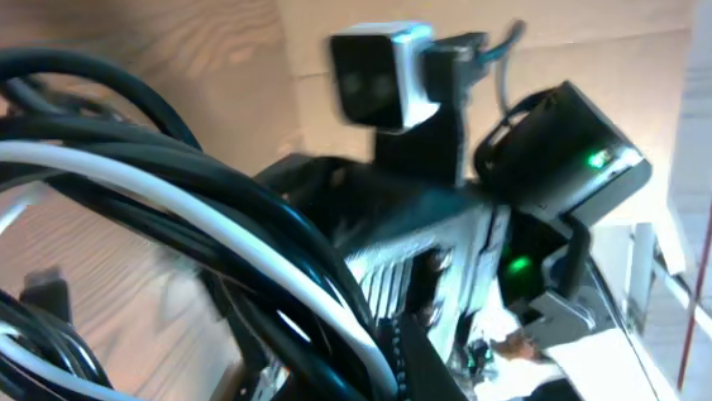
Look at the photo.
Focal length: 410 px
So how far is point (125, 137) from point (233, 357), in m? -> approximately 0.536m
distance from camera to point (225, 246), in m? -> approximately 0.067m
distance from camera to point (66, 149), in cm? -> approximately 6.8cm
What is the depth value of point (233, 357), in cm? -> approximately 54.9cm
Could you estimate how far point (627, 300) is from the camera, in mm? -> approximately 3466mm
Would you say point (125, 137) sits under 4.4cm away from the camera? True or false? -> false
